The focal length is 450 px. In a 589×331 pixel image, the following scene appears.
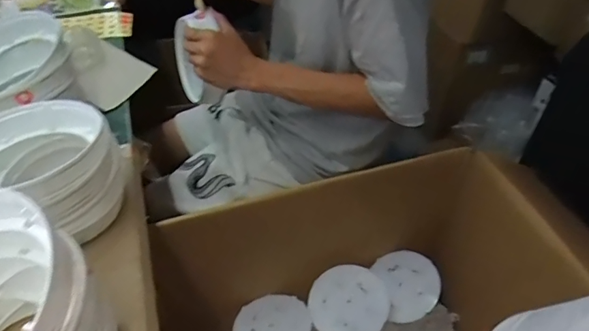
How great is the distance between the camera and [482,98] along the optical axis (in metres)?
1.711

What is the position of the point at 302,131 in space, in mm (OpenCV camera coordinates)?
(14, -60, 800)

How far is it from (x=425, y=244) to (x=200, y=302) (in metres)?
0.407

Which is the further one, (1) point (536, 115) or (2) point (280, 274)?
(1) point (536, 115)

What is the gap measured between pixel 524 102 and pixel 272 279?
3.840 ft

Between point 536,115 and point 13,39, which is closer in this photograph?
point 13,39

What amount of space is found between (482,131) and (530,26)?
1.206 ft

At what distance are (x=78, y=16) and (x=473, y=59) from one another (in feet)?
3.910

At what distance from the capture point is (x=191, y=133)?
0.958m

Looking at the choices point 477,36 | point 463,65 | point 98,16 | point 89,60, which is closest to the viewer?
point 89,60

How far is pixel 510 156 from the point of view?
1.472 m

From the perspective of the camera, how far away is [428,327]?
31.90 inches

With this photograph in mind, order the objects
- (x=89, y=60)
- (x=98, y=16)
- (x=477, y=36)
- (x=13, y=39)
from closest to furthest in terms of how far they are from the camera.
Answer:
(x=13, y=39) < (x=89, y=60) < (x=98, y=16) < (x=477, y=36)

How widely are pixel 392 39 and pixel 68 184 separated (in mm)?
416

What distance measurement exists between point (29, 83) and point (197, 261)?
0.347 metres

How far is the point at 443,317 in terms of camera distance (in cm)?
83.3

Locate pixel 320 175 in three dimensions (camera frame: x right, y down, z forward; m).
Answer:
(0.048, 0.018, 0.813)

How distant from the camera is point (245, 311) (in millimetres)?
786

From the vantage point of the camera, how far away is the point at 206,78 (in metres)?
0.671

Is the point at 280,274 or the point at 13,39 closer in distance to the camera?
the point at 13,39

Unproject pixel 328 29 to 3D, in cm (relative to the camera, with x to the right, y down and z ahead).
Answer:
(4.8, -19.4, 64.3)

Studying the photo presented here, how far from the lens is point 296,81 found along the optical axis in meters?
0.678

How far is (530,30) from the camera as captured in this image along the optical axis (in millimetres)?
1247
